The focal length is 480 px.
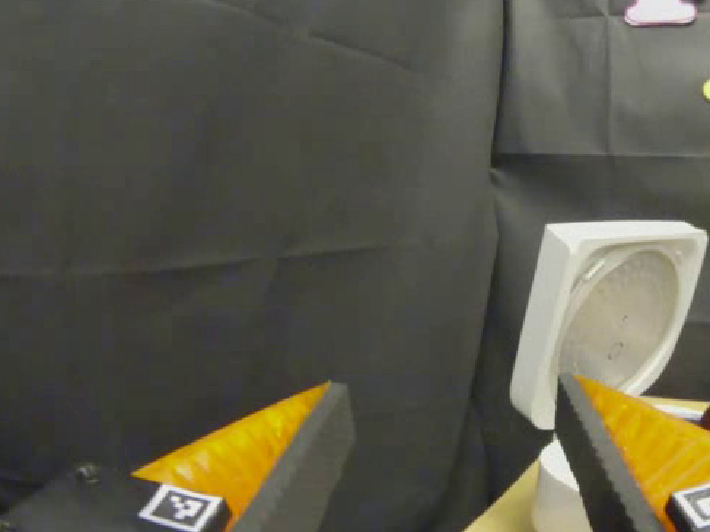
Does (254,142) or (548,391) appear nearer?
(548,391)

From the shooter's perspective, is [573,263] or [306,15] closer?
[573,263]

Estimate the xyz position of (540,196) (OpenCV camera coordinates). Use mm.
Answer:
(442, -184, 1039)

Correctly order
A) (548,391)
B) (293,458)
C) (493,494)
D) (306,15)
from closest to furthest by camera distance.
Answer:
(293,458) → (548,391) → (306,15) → (493,494)

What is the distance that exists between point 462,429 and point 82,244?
3.320ft

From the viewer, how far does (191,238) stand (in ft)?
2.065

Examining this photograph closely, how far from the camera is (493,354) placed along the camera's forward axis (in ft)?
3.672

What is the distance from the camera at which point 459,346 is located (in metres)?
1.111

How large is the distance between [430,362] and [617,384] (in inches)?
21.95

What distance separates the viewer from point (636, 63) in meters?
0.854

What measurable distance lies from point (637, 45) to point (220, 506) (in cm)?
121.7

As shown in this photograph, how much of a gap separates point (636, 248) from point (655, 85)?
2.432 feet

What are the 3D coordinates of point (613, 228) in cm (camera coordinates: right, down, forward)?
(24.4, -3.4, 39.3)

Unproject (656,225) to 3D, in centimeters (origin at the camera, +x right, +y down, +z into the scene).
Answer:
(32.0, -3.9, 42.1)

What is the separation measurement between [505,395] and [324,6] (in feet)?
3.513

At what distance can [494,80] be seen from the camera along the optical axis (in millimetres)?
1093

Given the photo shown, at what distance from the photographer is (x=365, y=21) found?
769 millimetres

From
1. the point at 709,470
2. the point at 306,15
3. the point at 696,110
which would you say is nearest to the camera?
the point at 709,470

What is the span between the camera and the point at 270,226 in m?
0.720

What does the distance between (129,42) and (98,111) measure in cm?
10.7

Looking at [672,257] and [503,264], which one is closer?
[672,257]

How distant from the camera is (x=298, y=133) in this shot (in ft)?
2.365

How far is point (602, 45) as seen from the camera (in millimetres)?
905
